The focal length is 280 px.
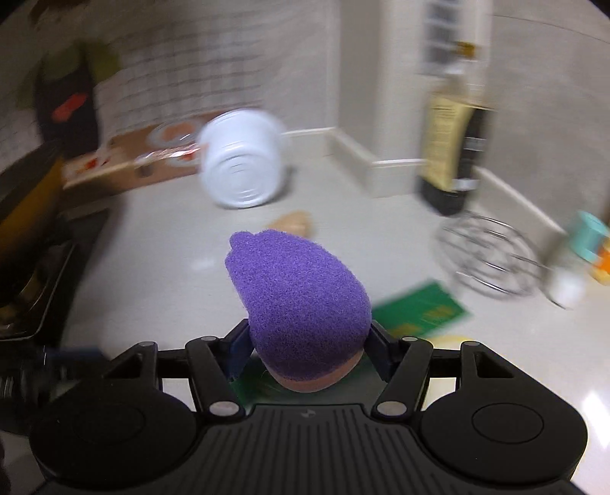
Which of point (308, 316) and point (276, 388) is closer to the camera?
point (308, 316)

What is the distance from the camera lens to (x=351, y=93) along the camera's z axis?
435 mm

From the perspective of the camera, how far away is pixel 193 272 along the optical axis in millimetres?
338

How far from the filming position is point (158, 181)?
492 mm

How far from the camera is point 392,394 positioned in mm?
61

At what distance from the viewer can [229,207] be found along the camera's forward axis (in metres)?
0.446

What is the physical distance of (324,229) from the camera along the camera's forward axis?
39.5 centimetres

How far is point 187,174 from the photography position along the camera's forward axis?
0.503 m

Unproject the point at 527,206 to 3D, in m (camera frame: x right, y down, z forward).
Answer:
(0.336, -0.081, 0.334)

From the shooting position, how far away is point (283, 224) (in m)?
0.362

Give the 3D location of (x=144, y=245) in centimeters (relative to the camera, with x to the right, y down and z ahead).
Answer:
(-25.2, -2.1, 38.3)

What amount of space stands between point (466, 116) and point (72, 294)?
0.599m

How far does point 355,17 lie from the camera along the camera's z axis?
1.074 ft

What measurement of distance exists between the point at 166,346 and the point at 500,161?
538mm

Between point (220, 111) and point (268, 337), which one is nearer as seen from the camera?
point (268, 337)

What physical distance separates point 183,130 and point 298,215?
30.1 centimetres

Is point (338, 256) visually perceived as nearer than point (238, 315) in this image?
No

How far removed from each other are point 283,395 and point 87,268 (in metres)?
0.365

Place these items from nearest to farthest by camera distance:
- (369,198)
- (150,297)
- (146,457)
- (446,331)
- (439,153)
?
(146,457), (446,331), (150,297), (439,153), (369,198)

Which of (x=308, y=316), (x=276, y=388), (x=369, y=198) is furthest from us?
(x=369, y=198)

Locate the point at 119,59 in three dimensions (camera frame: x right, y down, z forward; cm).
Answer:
(-33.0, -34.8, 31.5)

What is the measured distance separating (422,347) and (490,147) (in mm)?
452

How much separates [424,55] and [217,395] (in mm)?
443
